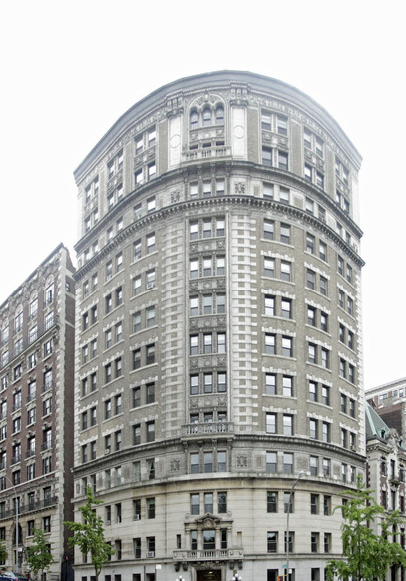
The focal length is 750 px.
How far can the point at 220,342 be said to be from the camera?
64000 millimetres

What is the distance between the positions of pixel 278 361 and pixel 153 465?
13.9 m

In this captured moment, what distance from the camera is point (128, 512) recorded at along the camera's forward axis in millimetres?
65427

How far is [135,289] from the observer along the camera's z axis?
71215mm

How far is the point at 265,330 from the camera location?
6457cm

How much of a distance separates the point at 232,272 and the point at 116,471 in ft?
70.2

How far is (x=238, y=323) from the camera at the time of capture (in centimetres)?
6386

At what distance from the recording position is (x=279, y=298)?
6623 cm

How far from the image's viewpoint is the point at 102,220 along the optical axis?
78.1 meters

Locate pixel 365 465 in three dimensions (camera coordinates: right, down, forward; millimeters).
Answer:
(16336, 17640, 75206)

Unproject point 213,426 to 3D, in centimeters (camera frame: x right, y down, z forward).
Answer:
(86, 1115, 6122)

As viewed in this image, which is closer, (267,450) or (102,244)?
(267,450)

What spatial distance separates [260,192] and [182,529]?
3023 cm

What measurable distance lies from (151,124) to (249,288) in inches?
804

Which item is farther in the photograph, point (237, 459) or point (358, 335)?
point (358, 335)

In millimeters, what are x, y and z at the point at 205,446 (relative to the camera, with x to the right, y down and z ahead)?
(205, 12807, 61287)

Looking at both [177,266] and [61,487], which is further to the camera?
[61,487]

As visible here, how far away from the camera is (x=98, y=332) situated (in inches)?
3006

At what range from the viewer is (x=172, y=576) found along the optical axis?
5958cm

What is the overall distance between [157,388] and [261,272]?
1370 cm

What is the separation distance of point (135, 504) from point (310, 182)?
33798 mm
